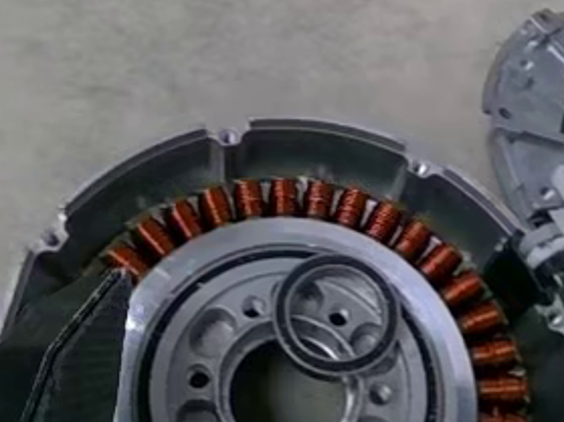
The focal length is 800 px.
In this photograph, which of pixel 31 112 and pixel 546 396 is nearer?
pixel 546 396

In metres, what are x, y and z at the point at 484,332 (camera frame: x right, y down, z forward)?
(0.035, 0.021, 0.138)

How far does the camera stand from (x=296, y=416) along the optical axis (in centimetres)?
13.6

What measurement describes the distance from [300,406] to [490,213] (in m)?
0.048

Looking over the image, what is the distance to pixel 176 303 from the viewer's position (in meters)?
0.134

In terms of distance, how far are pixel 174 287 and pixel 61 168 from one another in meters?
0.046

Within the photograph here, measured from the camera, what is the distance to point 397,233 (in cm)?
14.6

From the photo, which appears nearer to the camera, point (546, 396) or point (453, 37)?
point (546, 396)

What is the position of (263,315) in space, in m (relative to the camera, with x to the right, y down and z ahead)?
(-0.003, 0.018, 0.135)

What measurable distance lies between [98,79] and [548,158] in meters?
0.098

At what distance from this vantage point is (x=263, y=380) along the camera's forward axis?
13.8cm

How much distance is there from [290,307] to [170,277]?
2.1cm

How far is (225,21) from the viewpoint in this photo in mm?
191

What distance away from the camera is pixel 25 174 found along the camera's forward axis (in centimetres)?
16.3

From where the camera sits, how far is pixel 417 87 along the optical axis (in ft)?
0.618

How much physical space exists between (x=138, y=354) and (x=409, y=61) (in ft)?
0.333

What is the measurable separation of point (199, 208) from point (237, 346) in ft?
0.084

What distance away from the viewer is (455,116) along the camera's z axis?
0.185 meters

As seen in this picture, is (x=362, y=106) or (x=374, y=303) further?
(x=362, y=106)

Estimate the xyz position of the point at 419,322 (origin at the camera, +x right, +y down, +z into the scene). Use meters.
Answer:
(0.023, 0.019, 0.136)

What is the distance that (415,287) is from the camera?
13.8 cm
